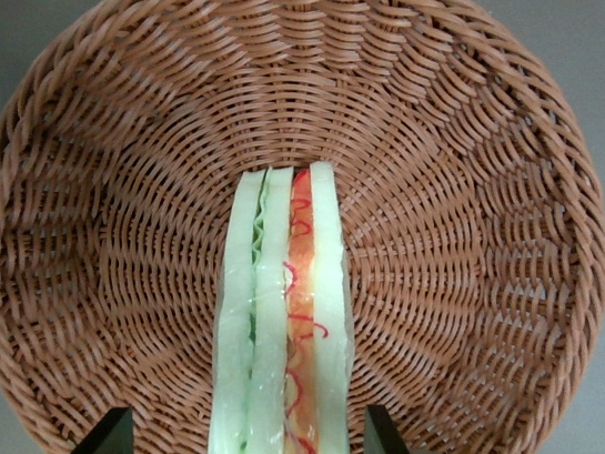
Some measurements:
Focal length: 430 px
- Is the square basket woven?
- The basket is woven, but it is round rather than square.
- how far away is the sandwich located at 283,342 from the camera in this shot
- 15.6 cm
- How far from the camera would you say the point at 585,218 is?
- 18.8 cm
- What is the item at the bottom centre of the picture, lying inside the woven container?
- A wrapped sandwich
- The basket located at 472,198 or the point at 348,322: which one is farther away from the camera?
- The basket located at 472,198
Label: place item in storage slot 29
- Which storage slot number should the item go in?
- Slot 29
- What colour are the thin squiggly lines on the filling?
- The squiggly lines are red.
